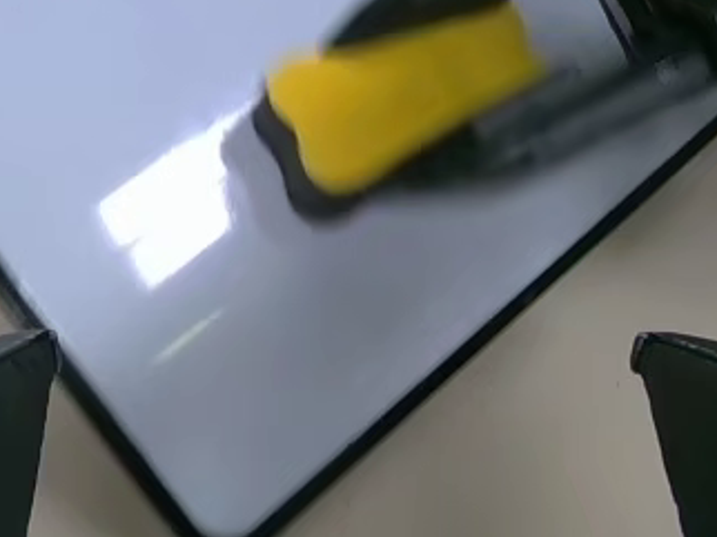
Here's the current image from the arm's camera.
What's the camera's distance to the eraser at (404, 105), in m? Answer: I'd say 0.185m.
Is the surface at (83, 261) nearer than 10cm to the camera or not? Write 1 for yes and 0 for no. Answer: 0
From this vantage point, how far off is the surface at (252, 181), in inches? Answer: Depth: 7.7in.
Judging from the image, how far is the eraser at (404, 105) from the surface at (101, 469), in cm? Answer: Around 10.1cm, point to point.
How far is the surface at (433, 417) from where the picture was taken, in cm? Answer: The surface at (433, 417) sits about 20.3cm away.
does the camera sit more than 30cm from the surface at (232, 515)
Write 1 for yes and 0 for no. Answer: 0
